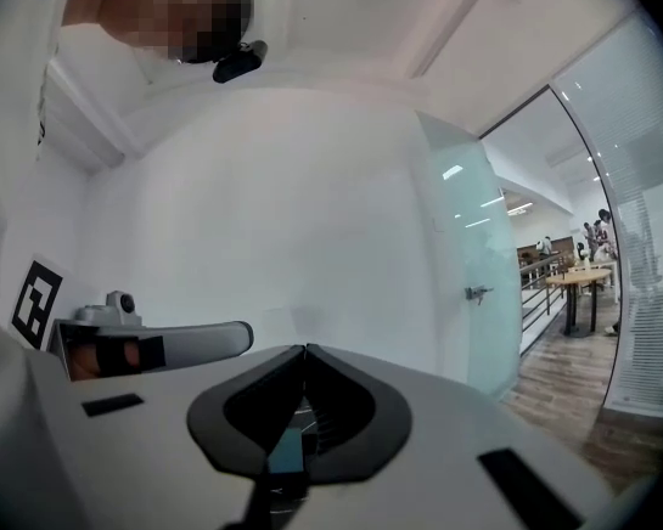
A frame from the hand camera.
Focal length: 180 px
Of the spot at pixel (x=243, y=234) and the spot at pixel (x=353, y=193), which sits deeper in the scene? the spot at pixel (x=353, y=193)
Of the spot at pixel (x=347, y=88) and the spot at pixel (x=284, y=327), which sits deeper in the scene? the spot at pixel (x=347, y=88)
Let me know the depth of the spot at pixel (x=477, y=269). 117.2cm
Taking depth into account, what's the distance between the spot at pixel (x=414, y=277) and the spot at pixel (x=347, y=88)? 149.3cm
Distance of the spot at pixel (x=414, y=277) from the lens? 104.4cm
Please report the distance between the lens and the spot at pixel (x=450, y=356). 105.0cm
